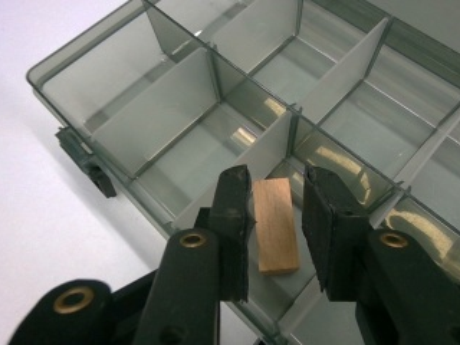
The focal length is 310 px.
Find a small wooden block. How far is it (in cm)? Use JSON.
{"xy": [276, 236], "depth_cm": 10.3}
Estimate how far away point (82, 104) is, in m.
0.160
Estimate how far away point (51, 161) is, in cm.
16.3
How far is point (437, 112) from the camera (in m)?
0.161
